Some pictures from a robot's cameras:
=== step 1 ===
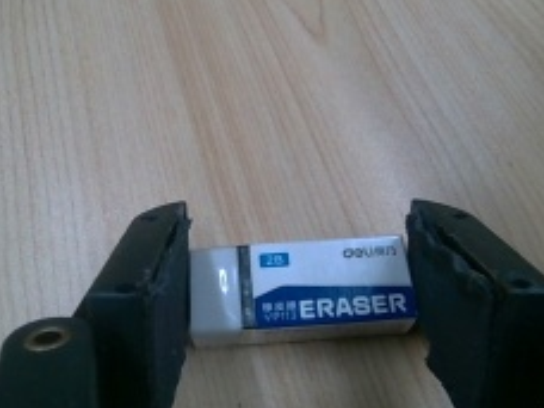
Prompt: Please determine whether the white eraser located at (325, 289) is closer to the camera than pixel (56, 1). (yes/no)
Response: yes

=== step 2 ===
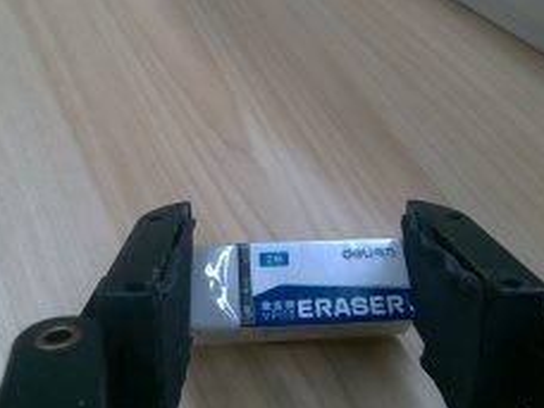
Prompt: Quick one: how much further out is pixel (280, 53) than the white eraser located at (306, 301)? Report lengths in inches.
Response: 2.9 inches

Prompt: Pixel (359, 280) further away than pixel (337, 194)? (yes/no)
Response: no

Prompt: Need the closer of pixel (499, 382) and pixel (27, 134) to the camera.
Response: pixel (499, 382)

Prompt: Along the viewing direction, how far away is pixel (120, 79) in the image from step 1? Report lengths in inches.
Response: 5.5 inches

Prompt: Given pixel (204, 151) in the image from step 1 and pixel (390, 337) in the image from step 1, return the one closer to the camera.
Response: pixel (390, 337) in the image from step 1

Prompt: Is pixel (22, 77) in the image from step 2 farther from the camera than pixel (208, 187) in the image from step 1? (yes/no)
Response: yes

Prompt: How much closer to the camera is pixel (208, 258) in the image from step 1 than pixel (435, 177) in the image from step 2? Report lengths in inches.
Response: 1.4 inches

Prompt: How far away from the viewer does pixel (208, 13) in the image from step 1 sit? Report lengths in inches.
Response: 6.1 inches

